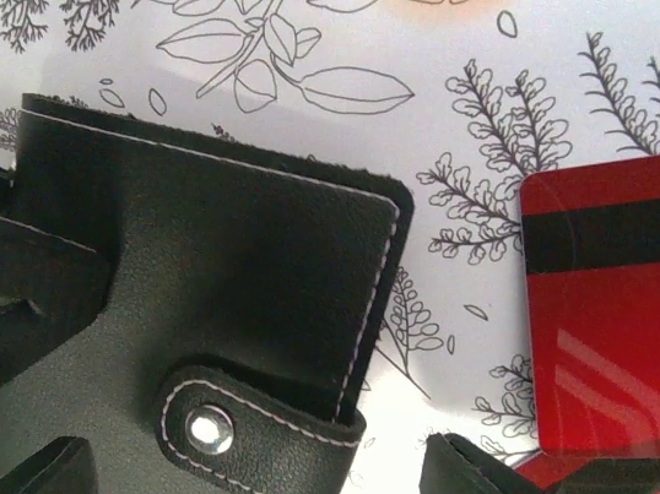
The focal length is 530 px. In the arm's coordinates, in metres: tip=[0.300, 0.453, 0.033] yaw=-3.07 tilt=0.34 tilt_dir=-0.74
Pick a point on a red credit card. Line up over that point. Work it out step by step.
Red credit card: pixel (647, 228)
Spot straight below the gripper: (268, 454)
Error right in the picture ≈ 0.063 m
Error up in the picture ≈ 0.041 m
Picture right, in the arm's axes = (cos(yaw), sin(yaw)) = (cos(-3.07), sin(-3.07)) = (-0.997, -0.072)
Picture up, in the arm's axes = (-sin(yaw), cos(yaw)) = (0.072, -0.997)
Move = error right * picture right + error up * picture up = 0.063 * (-0.997, -0.072) + 0.041 * (0.072, -0.997) = (-0.060, -0.045) m
New position = tip + move = (0.300, 0.453) + (-0.060, -0.045) = (0.240, 0.408) m
Length of the move = sqrt((-0.060)^2 + (-0.045)^2) = 0.075 m
Lined up to begin with (within 0.02 m)? 0.075 >= 0.02, so no
